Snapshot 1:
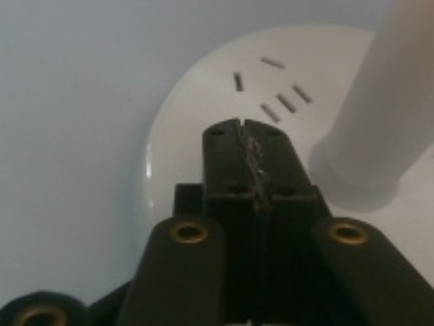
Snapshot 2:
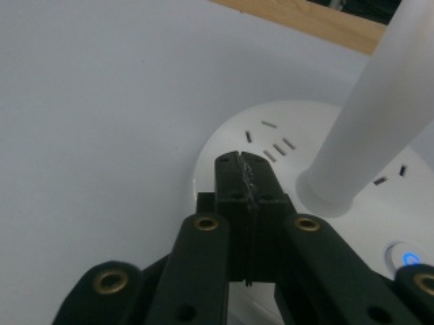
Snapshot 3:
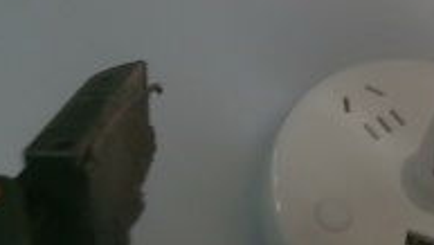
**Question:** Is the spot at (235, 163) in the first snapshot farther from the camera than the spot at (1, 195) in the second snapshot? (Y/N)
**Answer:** N

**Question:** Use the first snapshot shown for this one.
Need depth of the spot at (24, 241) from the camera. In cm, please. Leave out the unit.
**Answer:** 14.0

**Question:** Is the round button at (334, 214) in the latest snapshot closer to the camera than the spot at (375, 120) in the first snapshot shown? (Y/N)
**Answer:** N

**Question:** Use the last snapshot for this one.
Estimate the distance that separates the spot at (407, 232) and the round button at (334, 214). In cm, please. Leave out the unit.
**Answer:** 2.4

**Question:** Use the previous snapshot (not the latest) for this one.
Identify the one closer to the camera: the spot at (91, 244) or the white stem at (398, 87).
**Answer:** white stem at (398, 87)

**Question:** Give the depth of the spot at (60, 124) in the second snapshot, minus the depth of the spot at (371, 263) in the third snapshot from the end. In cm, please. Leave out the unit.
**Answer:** 11.0

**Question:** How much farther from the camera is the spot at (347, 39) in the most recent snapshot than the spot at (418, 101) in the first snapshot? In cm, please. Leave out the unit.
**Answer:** 15.7

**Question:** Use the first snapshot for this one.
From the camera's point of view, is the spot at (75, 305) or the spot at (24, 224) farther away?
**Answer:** spot at (24, 224)

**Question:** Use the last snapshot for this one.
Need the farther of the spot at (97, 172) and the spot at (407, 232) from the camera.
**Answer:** spot at (407, 232)

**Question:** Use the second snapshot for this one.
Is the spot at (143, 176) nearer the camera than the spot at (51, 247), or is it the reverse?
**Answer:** spot at (51, 247)

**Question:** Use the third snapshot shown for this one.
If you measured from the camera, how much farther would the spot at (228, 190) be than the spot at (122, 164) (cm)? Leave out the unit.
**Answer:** 11.7

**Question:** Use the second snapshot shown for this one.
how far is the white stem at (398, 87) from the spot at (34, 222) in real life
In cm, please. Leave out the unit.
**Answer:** 15.7

